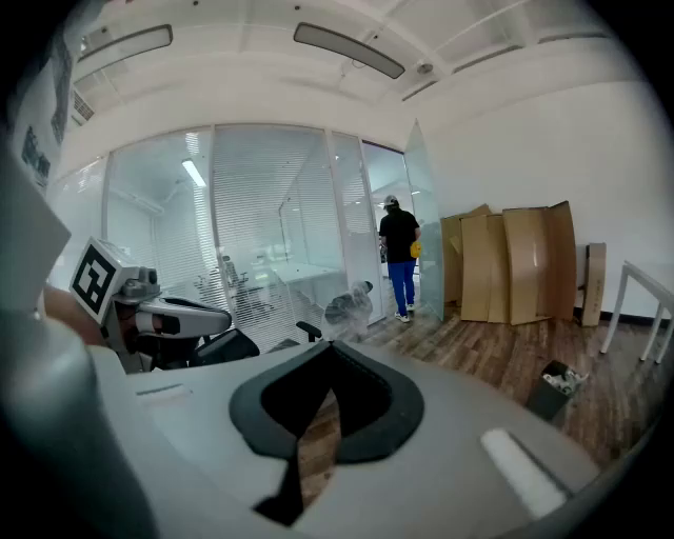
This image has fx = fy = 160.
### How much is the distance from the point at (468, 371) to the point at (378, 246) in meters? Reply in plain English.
I get 1.46 metres.

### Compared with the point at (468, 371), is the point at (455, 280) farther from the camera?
Yes.

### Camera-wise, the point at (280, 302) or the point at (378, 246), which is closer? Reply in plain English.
The nearer one is the point at (280, 302).

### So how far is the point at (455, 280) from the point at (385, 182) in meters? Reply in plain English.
My estimate is 1.55 metres.

